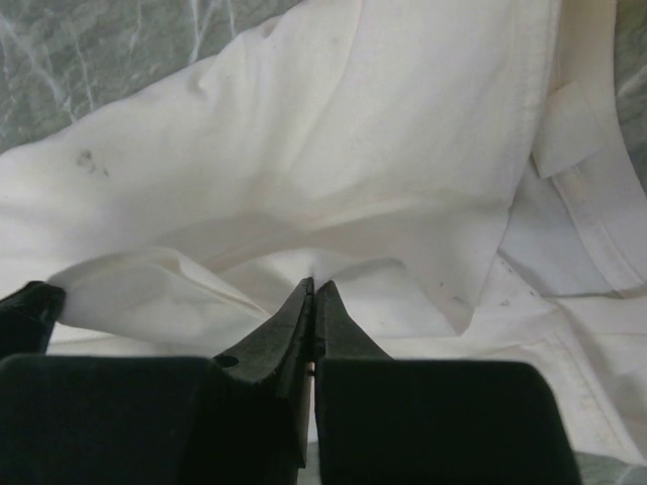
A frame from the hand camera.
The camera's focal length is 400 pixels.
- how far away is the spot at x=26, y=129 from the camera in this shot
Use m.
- 0.248 m
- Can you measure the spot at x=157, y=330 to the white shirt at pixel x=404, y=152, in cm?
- 16.7 cm
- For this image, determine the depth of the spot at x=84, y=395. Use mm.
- 32 mm
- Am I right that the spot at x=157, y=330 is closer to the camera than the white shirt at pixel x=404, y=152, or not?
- no
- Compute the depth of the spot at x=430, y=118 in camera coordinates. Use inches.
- 6.3 in
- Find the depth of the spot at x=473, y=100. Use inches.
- 5.9 in
